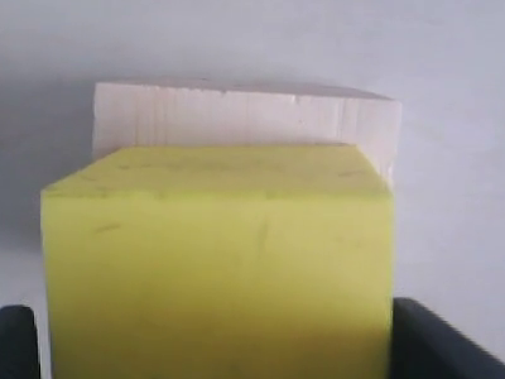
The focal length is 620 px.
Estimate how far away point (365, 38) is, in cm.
23.1
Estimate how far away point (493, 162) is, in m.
0.23
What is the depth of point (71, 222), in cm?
10.1
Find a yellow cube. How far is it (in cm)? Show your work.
Location: (220, 276)
Opposite edges: (51, 324), (390, 324)
Span in the image = 390 - 51 = 339 px
True span: about 5.5 cm
Depth = focal length * true span / span in the image = 620 * 5.5 / 339 = 10.1 cm
